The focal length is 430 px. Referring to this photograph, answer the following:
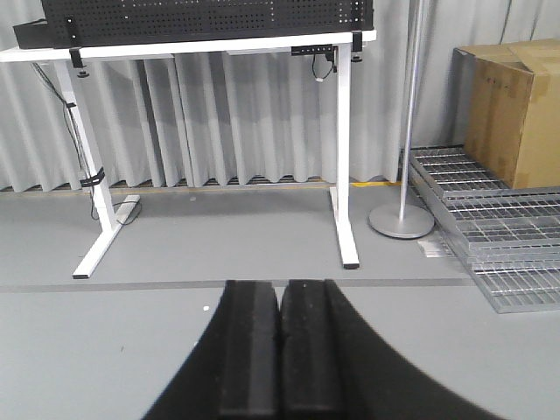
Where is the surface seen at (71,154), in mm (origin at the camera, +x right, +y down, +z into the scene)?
(-1089, -222, 2291)

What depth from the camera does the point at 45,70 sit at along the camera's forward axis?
209.2 centimetres

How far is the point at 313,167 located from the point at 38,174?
1.474 m

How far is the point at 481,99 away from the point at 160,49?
1.347 m

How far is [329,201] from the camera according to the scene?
2.136 meters

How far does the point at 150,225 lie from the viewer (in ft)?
6.641

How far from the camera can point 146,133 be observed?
85.75 inches

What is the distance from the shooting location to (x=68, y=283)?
1.661 metres

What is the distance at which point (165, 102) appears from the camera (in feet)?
6.981

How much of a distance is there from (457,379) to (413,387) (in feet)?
4.220

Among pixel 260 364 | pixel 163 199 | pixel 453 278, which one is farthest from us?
pixel 163 199

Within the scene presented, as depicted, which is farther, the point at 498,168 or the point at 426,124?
the point at 426,124

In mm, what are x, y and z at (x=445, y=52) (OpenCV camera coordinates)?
(815, -701, 2123)

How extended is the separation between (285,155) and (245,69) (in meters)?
0.484

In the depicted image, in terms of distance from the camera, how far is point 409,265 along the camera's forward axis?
5.388 ft

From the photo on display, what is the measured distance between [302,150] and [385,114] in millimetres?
447

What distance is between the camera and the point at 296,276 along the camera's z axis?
1.615 metres

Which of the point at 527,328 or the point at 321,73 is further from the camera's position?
the point at 321,73

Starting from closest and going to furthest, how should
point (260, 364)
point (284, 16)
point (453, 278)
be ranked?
1. point (260, 364)
2. point (284, 16)
3. point (453, 278)

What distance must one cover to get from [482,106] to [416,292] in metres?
0.900

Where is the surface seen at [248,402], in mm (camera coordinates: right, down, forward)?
(-5, 36, 76)

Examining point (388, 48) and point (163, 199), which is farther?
point (163, 199)

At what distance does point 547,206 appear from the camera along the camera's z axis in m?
1.690
